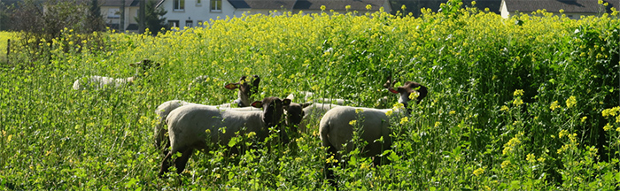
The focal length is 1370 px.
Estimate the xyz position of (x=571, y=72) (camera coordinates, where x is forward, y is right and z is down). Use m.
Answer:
(16.59, 3.16, -0.27)

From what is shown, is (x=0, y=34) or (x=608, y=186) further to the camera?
(x=0, y=34)

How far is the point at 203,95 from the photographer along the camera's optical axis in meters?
17.4

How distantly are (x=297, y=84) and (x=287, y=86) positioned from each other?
27cm

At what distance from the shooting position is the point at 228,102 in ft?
60.2

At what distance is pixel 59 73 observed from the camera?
1794 cm

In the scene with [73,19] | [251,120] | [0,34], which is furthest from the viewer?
[0,34]

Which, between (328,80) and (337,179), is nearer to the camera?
(337,179)

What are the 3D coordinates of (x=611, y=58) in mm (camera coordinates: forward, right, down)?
(17031, 3738, -456)

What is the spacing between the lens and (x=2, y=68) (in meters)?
19.8

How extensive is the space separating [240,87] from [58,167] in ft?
19.5

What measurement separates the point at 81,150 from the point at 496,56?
721 cm

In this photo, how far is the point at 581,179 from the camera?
971cm

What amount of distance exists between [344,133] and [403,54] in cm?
654

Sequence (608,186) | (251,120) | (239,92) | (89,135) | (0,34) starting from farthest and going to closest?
(0,34) → (239,92) → (251,120) → (89,135) → (608,186)

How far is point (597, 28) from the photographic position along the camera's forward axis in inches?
698

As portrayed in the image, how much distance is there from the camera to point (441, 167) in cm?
1010

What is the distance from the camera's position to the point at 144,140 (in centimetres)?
1140

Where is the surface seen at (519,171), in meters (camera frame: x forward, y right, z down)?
(9.56, 1.46, 0.53)

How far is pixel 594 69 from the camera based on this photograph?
672 inches

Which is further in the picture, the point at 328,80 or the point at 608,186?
the point at 328,80

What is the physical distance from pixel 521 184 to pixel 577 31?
913 centimetres

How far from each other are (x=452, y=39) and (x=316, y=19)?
872 cm
